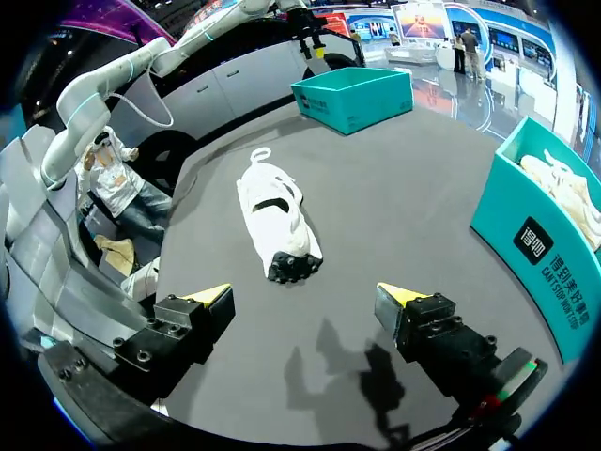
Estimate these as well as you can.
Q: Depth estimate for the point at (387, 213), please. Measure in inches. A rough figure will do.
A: 13 inches
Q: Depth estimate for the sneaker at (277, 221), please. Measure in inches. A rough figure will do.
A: 10 inches
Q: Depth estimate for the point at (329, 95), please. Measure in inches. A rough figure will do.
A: 19 inches
